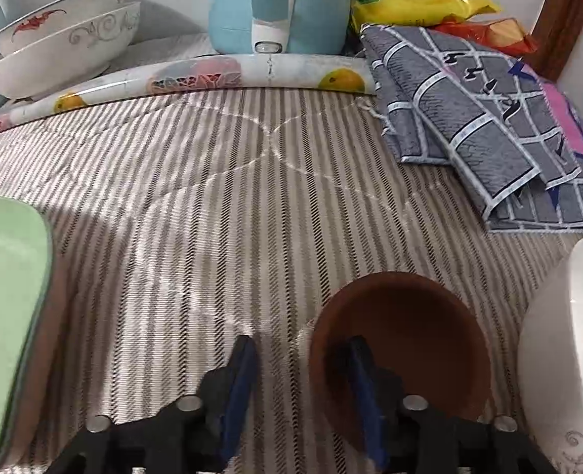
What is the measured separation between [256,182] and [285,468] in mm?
148

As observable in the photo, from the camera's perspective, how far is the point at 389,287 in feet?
0.386

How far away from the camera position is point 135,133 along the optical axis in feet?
0.668

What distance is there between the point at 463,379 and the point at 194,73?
270 millimetres

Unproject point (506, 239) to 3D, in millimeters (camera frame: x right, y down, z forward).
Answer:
(146, -1, 175)

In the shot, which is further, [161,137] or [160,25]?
[160,25]

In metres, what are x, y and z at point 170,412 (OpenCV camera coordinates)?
(-0.030, 0.042, 0.063)

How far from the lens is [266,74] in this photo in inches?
8.98

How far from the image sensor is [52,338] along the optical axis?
99mm

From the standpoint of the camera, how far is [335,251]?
156 millimetres

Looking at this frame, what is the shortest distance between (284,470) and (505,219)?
198 mm

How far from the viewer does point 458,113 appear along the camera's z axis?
0.513ft

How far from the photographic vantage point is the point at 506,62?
0.199 m

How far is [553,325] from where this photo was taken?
86 millimetres

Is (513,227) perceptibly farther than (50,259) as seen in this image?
Yes

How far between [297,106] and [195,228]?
13.6cm

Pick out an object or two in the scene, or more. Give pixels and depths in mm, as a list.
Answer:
- fruit-print tray (184, 78): 222 mm
- folded grey checked cloth (498, 126): 143 mm

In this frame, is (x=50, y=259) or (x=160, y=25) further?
(x=160, y=25)
